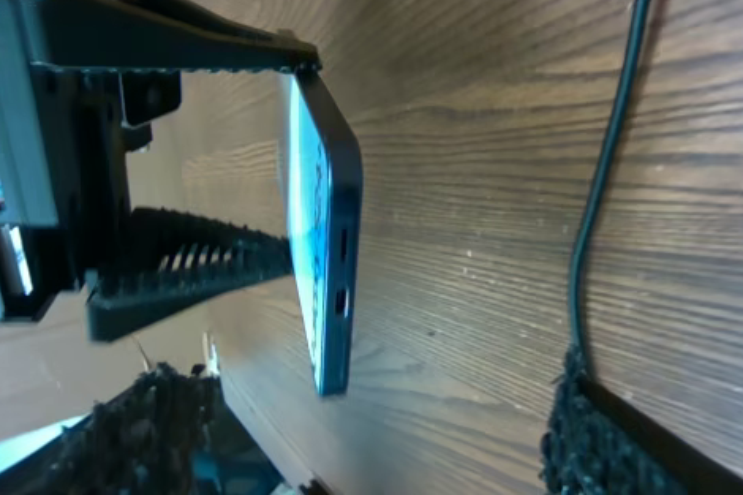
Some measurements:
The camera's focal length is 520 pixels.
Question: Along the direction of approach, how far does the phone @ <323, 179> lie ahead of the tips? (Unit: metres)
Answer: about 0.035 metres

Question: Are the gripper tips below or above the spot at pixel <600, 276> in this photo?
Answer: below

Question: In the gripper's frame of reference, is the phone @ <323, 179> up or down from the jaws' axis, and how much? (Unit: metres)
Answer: 0.029 metres up

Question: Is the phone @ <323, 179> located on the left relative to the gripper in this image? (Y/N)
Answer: Y

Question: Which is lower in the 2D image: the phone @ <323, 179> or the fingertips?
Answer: the fingertips

